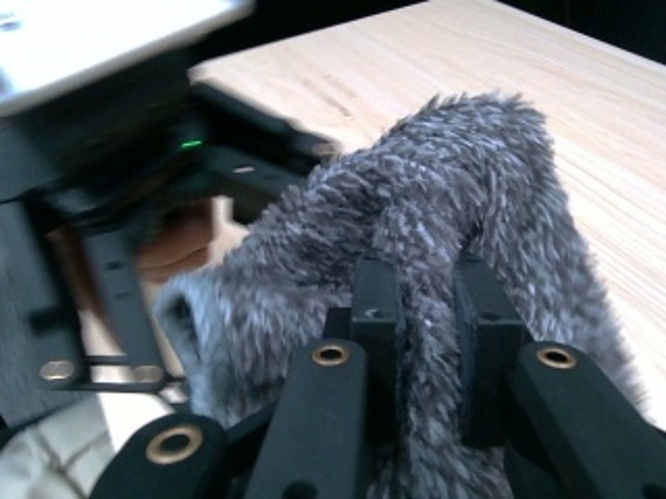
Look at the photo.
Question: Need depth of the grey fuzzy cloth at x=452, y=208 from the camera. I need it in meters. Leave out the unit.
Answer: 0.093

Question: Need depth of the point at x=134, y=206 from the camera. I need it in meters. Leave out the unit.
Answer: 0.151

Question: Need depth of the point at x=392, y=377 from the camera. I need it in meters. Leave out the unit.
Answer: 0.075

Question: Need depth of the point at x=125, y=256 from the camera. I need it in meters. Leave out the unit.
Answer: 0.141

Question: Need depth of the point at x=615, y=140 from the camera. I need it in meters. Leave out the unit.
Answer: 0.377

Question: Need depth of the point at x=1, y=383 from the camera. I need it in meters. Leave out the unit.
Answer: 1.076

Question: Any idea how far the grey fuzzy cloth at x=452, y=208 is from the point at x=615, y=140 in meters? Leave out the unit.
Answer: 0.373

